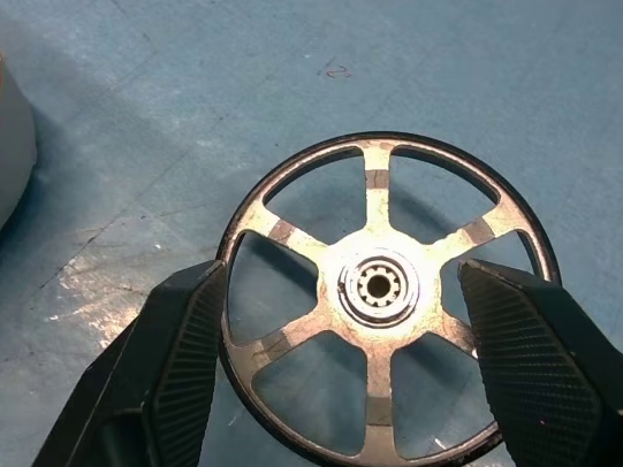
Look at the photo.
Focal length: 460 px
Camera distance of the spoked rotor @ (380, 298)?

4.2in

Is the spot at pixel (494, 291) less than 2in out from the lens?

Nope

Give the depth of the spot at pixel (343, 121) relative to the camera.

6.4in

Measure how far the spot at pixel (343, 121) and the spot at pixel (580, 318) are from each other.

4.2in

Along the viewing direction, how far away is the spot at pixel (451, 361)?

5.4in

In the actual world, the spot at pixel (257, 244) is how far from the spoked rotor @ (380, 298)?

1.9in

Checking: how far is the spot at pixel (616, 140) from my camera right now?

7.2in

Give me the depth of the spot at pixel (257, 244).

5.5in

